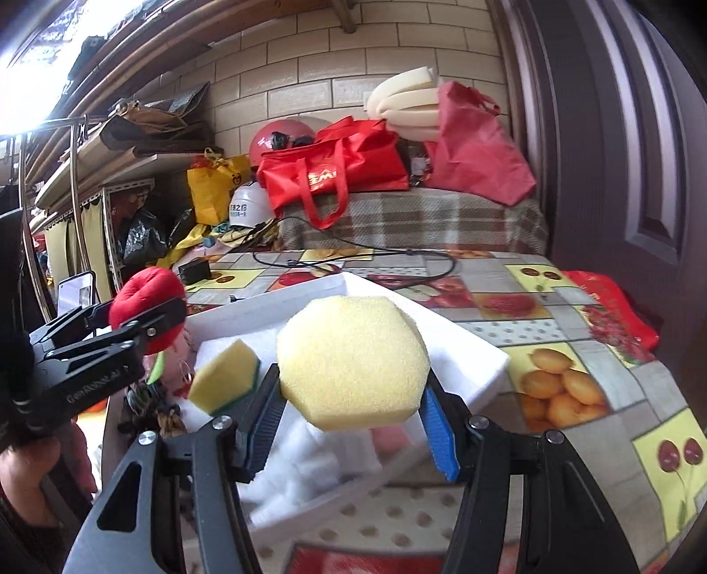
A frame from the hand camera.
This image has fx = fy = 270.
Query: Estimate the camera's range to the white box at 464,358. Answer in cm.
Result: around 22.5 centimeters
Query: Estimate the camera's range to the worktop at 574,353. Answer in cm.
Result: around 22.2 centimeters
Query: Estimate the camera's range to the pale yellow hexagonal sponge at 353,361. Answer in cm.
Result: around 10.3 centimeters
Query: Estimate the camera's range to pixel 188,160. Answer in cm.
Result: around 77.6 centimeters
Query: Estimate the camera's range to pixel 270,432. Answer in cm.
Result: around 8.6 centimeters
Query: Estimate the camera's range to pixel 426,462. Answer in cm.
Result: around 15.6 centimeters
